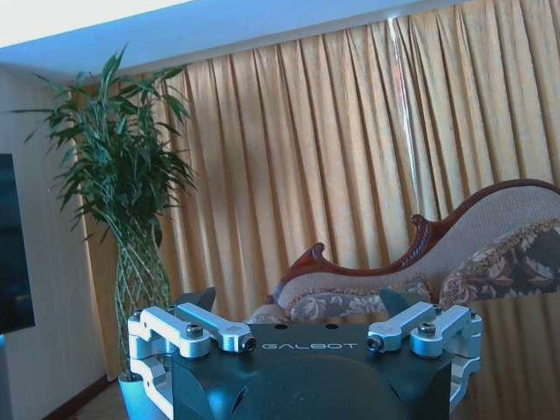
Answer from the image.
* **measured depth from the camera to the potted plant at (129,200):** 6 feet
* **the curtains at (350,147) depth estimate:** 8 feet
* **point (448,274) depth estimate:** 6 feet
